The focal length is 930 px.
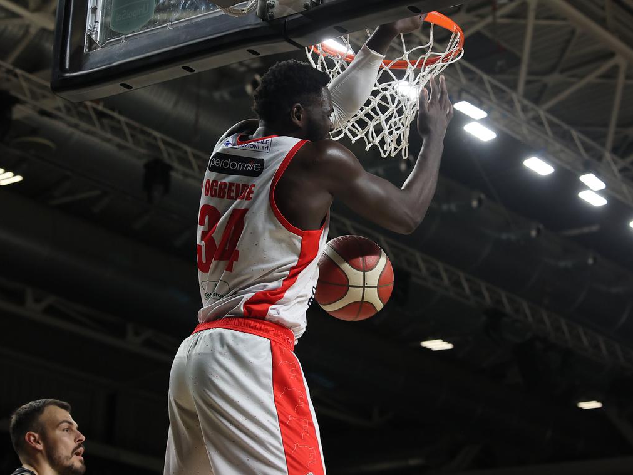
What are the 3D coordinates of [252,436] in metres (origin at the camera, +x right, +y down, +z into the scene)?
(-0.20, 0.62, 2.90)

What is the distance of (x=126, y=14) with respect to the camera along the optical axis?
3442 mm

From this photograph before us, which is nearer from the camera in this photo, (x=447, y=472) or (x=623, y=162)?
(x=623, y=162)

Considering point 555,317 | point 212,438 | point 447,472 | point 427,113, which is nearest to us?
point 212,438

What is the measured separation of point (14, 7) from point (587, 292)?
10.2 meters

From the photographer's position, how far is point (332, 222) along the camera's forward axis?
1295 centimetres

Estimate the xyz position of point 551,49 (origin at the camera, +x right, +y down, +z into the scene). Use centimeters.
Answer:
(326, -261, 1291)

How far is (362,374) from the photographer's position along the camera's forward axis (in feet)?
48.1

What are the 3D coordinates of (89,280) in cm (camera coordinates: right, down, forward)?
(-282, 53, 1155)

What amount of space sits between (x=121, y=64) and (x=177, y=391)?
1.17 meters

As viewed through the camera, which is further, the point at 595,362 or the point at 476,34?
the point at 595,362

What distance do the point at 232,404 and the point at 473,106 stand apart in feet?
26.3

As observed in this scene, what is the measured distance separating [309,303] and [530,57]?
10617mm

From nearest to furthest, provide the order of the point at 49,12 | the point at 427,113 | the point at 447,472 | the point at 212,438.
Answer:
1. the point at 212,438
2. the point at 427,113
3. the point at 49,12
4. the point at 447,472

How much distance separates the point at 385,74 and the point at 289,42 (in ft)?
8.63

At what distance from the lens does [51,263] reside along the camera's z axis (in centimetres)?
1125

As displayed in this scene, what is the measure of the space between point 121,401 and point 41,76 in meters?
10.2

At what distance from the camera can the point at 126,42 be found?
3.39 meters

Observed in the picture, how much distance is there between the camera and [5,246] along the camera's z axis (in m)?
10.9

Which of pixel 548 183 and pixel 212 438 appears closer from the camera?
pixel 212 438

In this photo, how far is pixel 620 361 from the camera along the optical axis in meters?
16.4

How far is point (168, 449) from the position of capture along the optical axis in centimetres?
316

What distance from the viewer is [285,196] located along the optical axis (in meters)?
3.13
